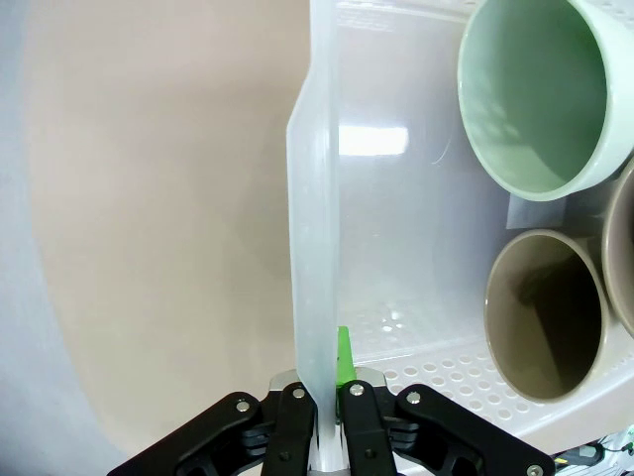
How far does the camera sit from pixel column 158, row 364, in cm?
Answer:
~25.4 cm.
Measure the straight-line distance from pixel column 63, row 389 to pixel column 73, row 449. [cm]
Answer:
~11.9 cm.
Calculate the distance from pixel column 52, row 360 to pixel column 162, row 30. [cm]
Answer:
~30.2 cm.
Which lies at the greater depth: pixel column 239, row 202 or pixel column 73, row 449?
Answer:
Pixel column 73, row 449.
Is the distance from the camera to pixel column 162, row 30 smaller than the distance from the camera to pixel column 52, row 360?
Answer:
Yes.
